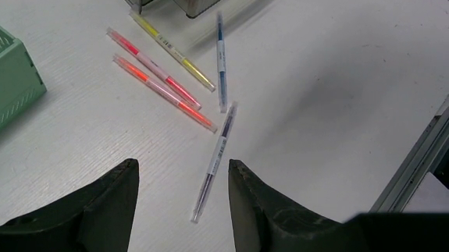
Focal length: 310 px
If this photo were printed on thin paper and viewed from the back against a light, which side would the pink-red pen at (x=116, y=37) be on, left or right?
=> right
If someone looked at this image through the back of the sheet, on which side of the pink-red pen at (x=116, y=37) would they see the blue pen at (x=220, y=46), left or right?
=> left
